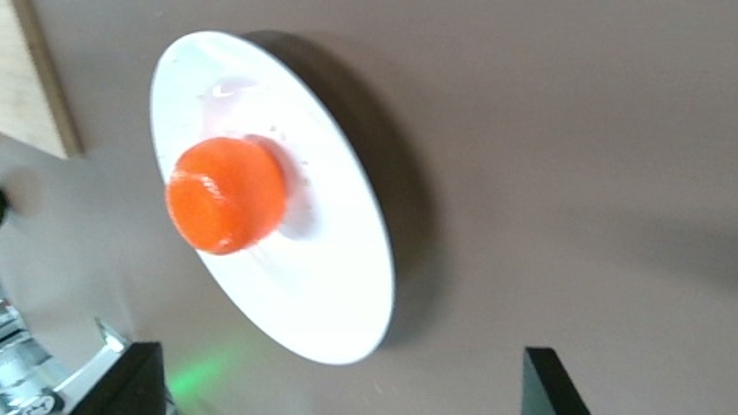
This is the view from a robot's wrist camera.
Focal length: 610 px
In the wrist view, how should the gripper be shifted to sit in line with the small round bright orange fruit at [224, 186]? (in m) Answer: Left 0.081 m, up 0.011 m.
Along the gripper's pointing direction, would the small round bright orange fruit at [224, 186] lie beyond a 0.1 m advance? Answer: Yes.
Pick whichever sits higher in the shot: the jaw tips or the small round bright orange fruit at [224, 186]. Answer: The small round bright orange fruit at [224, 186].
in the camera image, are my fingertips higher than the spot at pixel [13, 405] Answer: Yes.
